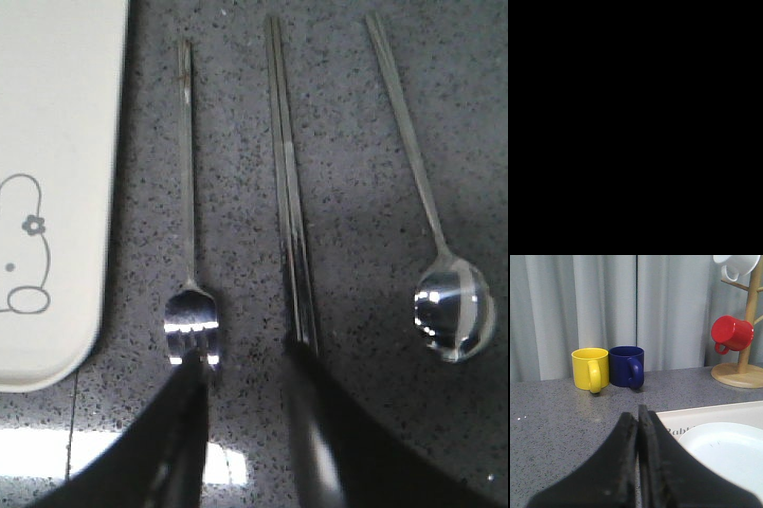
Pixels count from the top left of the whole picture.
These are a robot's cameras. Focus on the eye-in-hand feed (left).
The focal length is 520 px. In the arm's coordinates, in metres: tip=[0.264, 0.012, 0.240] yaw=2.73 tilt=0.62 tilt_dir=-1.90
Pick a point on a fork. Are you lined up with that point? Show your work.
Fork: pixel (188, 254)
Where the gripper would land, going straight down: (265, 381)
Gap right in the image ≈ -0.035 m
Gap up in the image ≈ 0.061 m
Image right, in the arm's axes = (cos(yaw), sin(yaw)) = (cos(2.73), sin(2.73)) = (-0.916, 0.400)
Image up, in the arm's axes = (-sin(yaw), cos(yaw)) = (-0.400, -0.916)
Move = gap right * image right + gap up * image up = -0.035 * (-0.916, 0.400) + 0.061 * (-0.400, -0.916) = (0.008, -0.070) m
New position = tip + move = (0.264, 0.012) + (0.008, -0.070) = (0.272, -0.058) m
Distance to move = sqrt(0.008^2 + (-0.070)^2) = 0.070 m
Lined up (within 0.02 m)? 0.070 >= 0.02, so no
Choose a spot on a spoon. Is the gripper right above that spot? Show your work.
Spoon: pixel (453, 302)
Where the gripper would land, going straight down: (265, 381)
Gap right in the image ≈ 0.087 m
Gap up in the image ≈ 0.034 m
Image right, in the arm's axes = (cos(yaw), sin(yaw)) = (cos(2.73), sin(2.73)) = (-0.916, 0.400)
Image up, in the arm's axes = (-sin(yaw), cos(yaw)) = (-0.400, -0.916)
Move = gap right * image right + gap up * image up = 0.087 * (-0.916, 0.400) + 0.034 * (-0.400, -0.916) = (-0.093, 0.004) m
New position = tip + move = (0.264, 0.012) + (-0.093, 0.004) = (0.171, 0.016) m
Distance to move = sqrt((-0.093)^2 + 0.004^2) = 0.093 m
Lined up (within 0.02 m)? 0.093 >= 0.02, so no
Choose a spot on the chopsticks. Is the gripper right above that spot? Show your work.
Chopsticks: pixel (289, 212)
Where the gripper would land, going straight down: (265, 381)
Gap right in the image ≈ 0.014 m
Gap up in the image ≈ 0.079 m
Image right, in the arm's axes = (cos(yaw), sin(yaw)) = (cos(2.73), sin(2.73)) = (-0.916, 0.400)
Image up, in the arm's axes = (-sin(yaw), cos(yaw)) = (-0.400, -0.916)
Move = gap right * image right + gap up * image up = 0.014 * (-0.916, 0.400) + 0.079 * (-0.400, -0.916) = (-0.044, -0.067) m
New position = tip + move = (0.264, 0.012) + (-0.044, -0.067) = (0.220, -0.055) m
Distance to move = sqrt((-0.044)^2 + (-0.067)^2) = 0.080 m
Lined up (within 0.02 m)? 0.080 >= 0.02, so no
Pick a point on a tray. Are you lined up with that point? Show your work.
Tray: pixel (6, 158)
Where the gripper would land, going straight down: (265, 381)
Gap right in the image ≈ -0.131 m
Gap up in the image ≈ 0.114 m
Image right, in the arm's axes = (cos(yaw), sin(yaw)) = (cos(2.73), sin(2.73)) = (-0.916, 0.400)
Image up, in the arm's axes = (-sin(yaw), cos(yaw)) = (-0.400, -0.916)
Move = gap right * image right + gap up * image up = -0.131 * (-0.916, 0.400) + 0.114 * (-0.400, -0.916) = (0.074, -0.157) m
New position = tip + move = (0.264, 0.012) + (0.074, -0.157) = (0.338, -0.145) m
Distance to move = sqrt(0.074^2 + (-0.157)^2) = 0.174 m
Lined up (within 0.02 m)? 0.174 >= 0.02, so no
